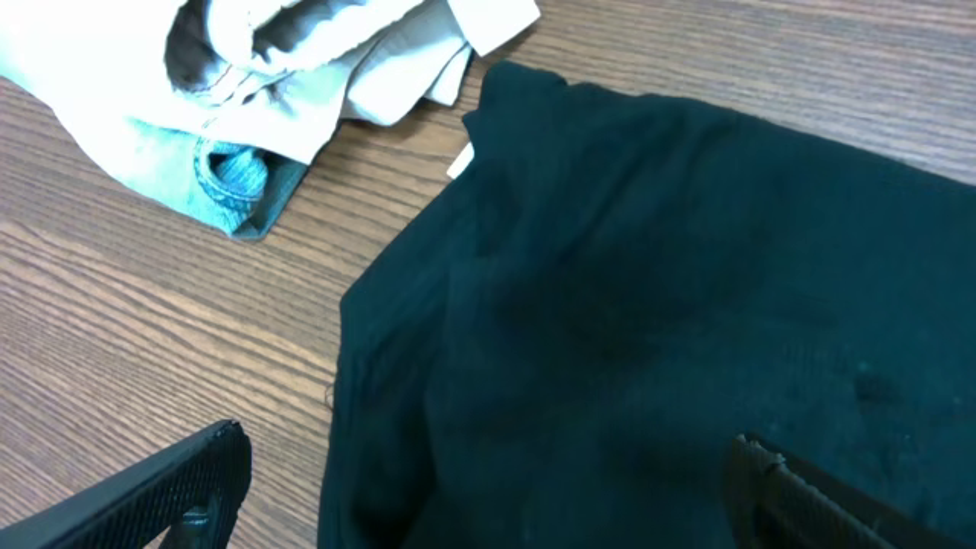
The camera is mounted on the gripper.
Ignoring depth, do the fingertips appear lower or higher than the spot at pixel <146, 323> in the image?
In the image, the fingertips appear lower than the spot at pixel <146, 323>.
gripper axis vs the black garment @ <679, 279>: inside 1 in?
No.
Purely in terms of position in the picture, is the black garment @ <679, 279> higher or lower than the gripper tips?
The black garment @ <679, 279> is higher in the picture.
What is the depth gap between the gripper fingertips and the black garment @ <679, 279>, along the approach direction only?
4 in from the fingertips.
